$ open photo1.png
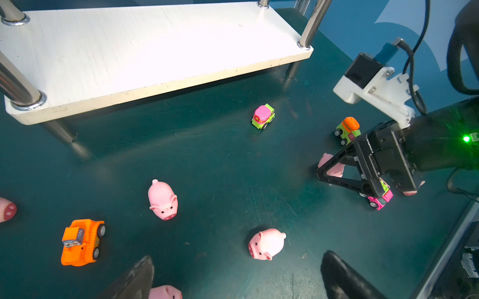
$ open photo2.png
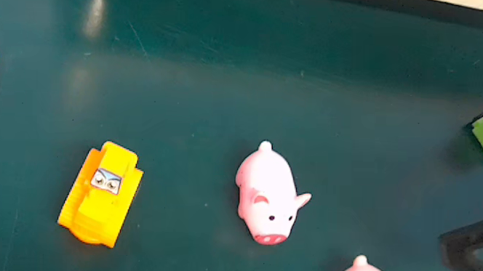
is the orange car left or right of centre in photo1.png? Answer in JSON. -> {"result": "left"}
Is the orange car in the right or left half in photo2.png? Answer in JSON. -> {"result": "left"}
